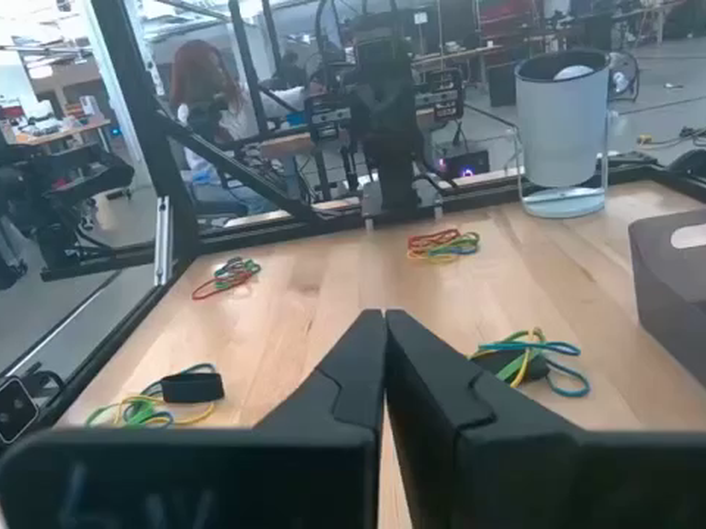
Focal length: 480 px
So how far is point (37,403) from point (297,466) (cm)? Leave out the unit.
53.3
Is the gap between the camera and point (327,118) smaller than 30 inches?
Yes.
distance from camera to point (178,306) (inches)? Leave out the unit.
24.2
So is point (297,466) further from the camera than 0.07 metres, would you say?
No.
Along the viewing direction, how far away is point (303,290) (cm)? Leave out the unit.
59.1
